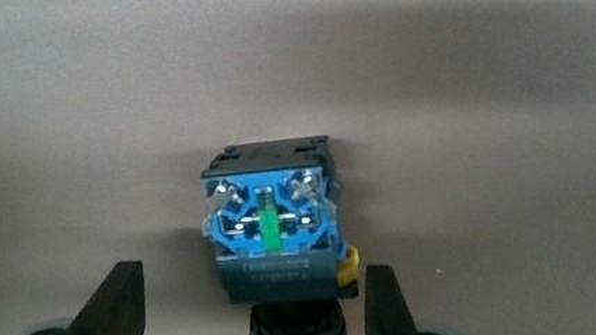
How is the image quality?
The image is a bit soft and grainy, with uneven, fairly dim lighting.
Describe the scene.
A small dark device with a blue face, a green strip in its middle and a yellow part on its side is seen against a plain greyish-beige surface. Two dark gripper fingers reach in from the bottom edge, one on each side of it. Nothing else of note is around it.
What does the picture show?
It shows a small blue and black device, possibly an electrical component, near two dark gripper fingers on a plain surface.
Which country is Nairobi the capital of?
Nairobi is the capital of Kenya.
Quick one: fingertip distance to the yellow button near (277, 265), in centimeters? A rough figure will do. Spell it out.
Three centimetres
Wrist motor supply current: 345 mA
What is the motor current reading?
The wrist motor supply current is 345 mA.
